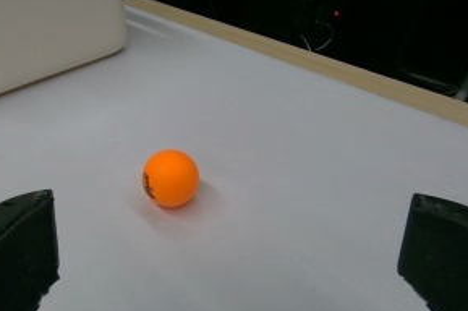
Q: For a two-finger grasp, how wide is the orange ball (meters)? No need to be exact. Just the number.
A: 0.04
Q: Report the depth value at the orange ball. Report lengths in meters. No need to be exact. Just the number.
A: 0.23
